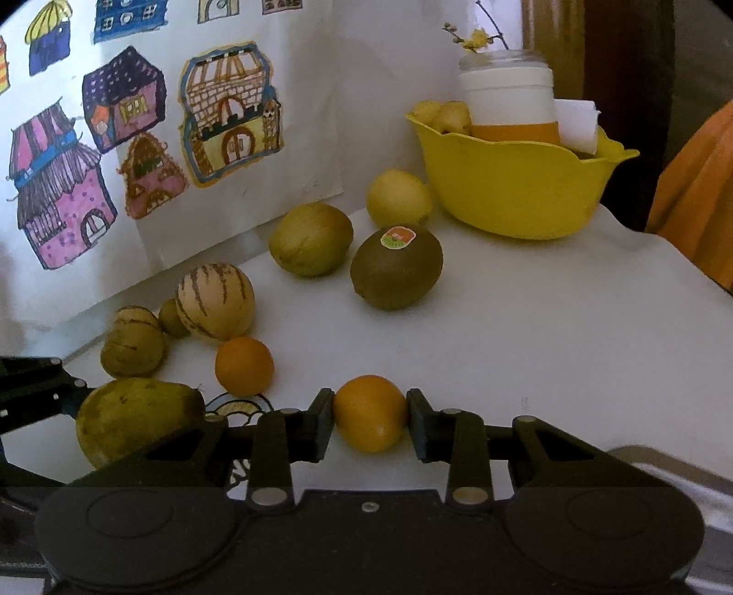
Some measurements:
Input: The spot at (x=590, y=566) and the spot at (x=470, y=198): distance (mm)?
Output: Around 265 mm.
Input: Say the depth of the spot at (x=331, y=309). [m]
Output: Around 0.231 m.
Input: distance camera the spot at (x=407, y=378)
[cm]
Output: Around 18.5 cm.
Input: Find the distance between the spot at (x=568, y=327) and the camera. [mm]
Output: Around 201 mm.
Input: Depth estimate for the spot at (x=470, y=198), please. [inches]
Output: Around 10.1 in.
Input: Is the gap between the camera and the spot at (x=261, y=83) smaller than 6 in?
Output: No.
